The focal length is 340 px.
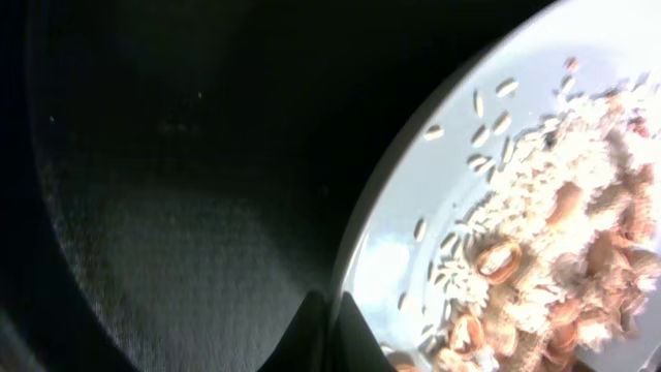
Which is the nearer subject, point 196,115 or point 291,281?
point 196,115

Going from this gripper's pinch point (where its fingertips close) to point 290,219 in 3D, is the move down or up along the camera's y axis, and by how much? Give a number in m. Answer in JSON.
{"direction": "up", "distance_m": 0.023}

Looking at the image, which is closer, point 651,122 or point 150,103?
point 150,103

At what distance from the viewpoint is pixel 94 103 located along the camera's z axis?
94mm

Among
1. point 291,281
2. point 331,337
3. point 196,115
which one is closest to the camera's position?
point 331,337

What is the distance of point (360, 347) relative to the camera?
0.204 ft

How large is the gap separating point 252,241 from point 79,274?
0.06 meters

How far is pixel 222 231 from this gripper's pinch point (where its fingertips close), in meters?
0.04

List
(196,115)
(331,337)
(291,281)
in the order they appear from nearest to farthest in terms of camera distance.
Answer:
(331,337)
(196,115)
(291,281)

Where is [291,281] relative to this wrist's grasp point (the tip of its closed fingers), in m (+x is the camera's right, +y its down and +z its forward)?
(-0.013, 0.001, 0.028)

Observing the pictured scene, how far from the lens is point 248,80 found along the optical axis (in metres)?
0.10

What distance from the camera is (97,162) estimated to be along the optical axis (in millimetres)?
98

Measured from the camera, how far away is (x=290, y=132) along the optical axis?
0.11 metres

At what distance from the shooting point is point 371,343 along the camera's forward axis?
0.06 metres

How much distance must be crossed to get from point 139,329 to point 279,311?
0.158ft

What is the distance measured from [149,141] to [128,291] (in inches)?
2.04

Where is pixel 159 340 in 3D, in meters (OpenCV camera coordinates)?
(-0.060, 0.055, 0.118)

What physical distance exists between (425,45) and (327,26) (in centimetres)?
3.3

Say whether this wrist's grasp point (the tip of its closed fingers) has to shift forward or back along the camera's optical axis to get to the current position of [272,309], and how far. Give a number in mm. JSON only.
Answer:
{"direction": "forward", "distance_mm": 29}

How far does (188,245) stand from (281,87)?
0.06m

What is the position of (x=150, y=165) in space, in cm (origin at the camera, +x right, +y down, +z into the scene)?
(-5.4, -0.6, 10.2)

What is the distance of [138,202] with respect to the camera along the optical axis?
0.341ft

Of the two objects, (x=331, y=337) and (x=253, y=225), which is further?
(x=253, y=225)

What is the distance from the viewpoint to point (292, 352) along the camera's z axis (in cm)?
6.1

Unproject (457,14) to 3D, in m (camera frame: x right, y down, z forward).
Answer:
(0.043, -0.056, 0.110)

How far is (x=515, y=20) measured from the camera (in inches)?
4.53
